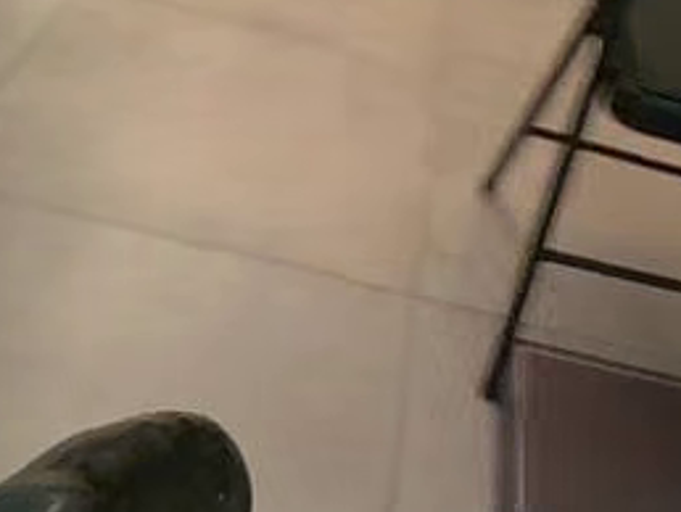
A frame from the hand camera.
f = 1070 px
The range from the camera to the spot at pixel (508,457) is 1113 mm.
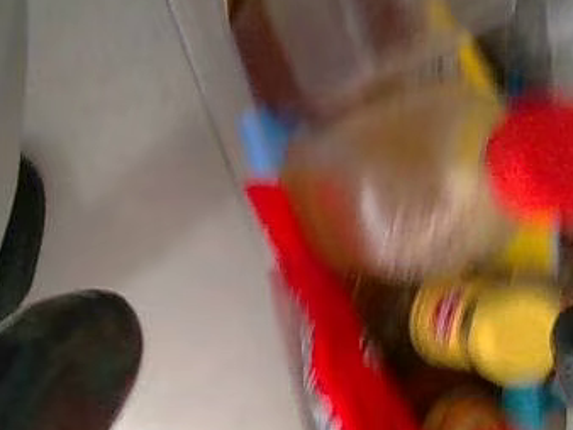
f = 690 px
The range from the camera to the spot at pixel (29,383) is 69 mm.
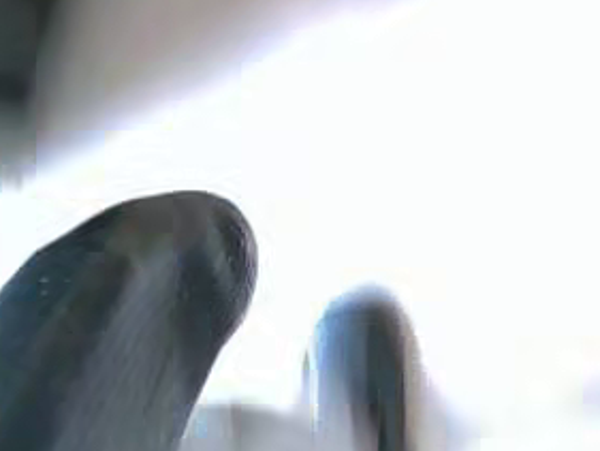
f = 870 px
The range from the camera to the spot at pixel (180,1) is 791 mm.
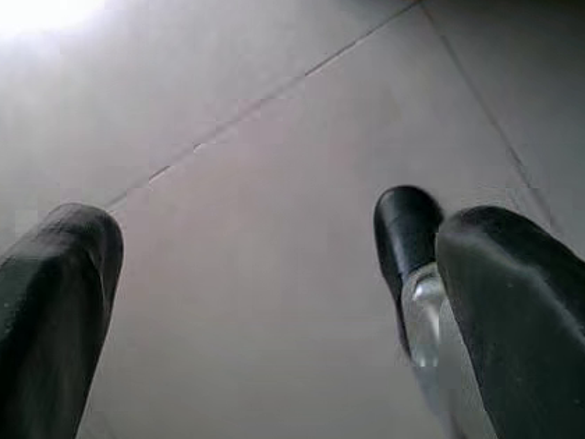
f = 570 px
The range from the camera to the spot at pixel (252,382) is 667 mm.
